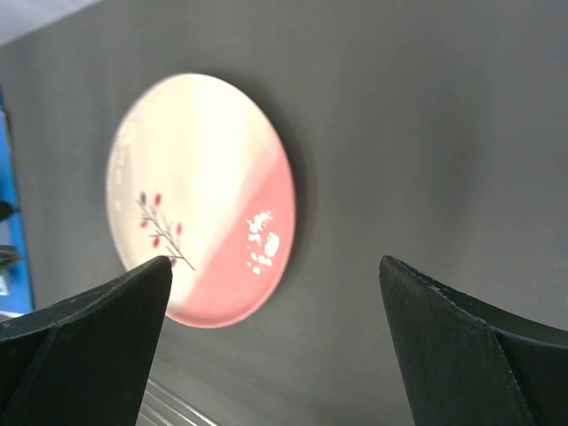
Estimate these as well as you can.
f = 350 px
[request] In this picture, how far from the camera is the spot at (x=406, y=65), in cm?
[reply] Maybe 20.5 centimetres.
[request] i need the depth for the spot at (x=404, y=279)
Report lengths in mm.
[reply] Roughly 122 millimetres from the viewpoint.
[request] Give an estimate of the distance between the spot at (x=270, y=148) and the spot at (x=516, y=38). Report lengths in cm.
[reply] 15.4 centimetres
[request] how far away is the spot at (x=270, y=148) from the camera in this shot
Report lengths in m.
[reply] 0.247 metres.
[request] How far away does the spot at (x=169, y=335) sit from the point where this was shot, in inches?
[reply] Close to 13.2 inches.
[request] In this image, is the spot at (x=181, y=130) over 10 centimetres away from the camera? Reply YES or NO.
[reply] YES.
